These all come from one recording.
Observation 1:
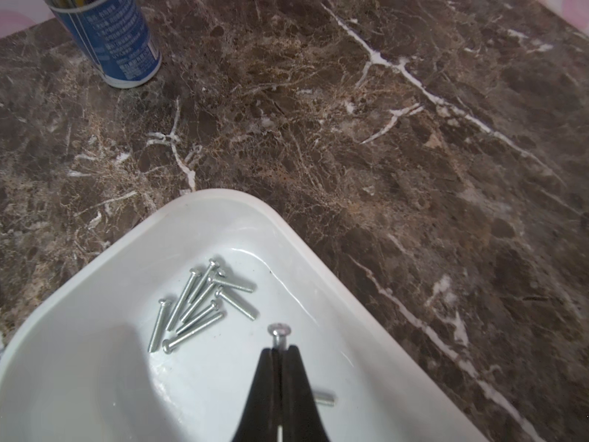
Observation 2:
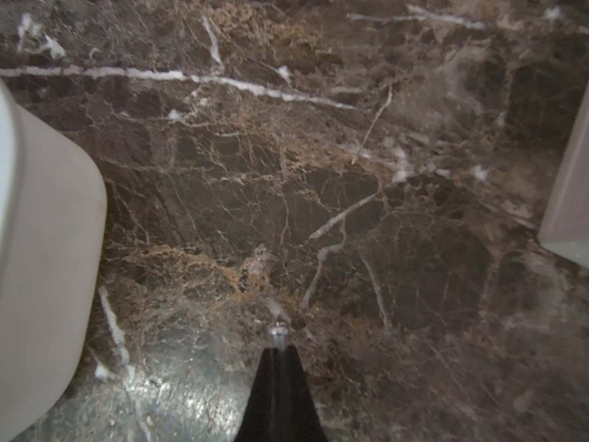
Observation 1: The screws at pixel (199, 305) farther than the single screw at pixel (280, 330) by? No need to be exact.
about 78 mm
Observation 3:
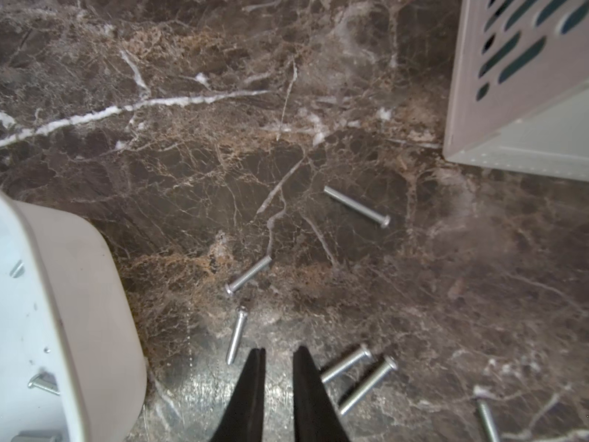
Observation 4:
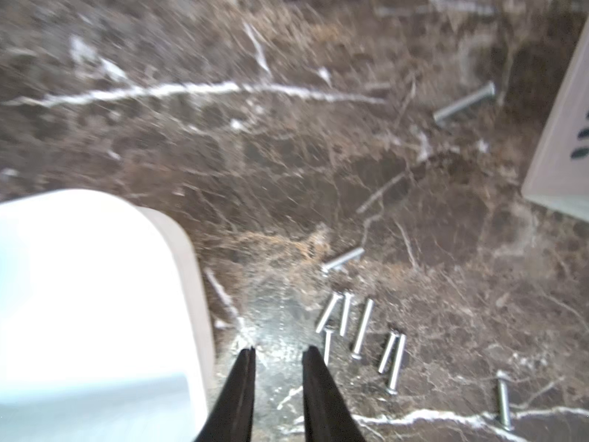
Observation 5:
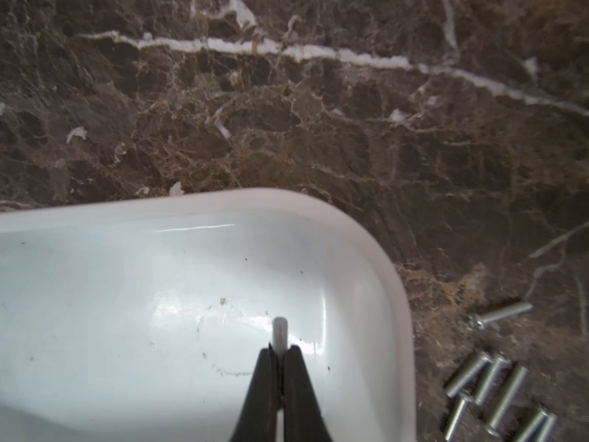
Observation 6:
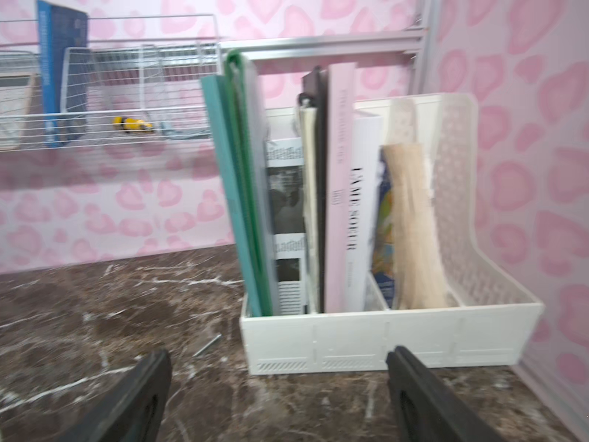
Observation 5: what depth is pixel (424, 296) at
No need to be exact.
about 152 mm
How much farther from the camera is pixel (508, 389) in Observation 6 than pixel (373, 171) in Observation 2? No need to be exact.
150 mm
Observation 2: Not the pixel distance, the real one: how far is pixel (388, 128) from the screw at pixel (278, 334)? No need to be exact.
about 125 mm
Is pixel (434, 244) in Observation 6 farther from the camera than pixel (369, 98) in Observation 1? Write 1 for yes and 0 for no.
1
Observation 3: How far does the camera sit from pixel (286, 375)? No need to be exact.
about 153 mm
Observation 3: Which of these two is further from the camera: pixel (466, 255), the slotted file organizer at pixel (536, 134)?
pixel (466, 255)
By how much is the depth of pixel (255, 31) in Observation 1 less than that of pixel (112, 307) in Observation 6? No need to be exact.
139 mm
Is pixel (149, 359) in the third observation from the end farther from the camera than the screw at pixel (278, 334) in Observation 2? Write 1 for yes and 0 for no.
1
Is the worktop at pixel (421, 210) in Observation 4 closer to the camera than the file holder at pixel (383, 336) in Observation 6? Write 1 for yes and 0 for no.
1
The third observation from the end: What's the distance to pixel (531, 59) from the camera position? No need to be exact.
about 190 mm
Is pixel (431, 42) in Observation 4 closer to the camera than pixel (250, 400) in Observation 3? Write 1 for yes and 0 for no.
0
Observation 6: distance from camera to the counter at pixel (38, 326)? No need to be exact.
about 382 mm
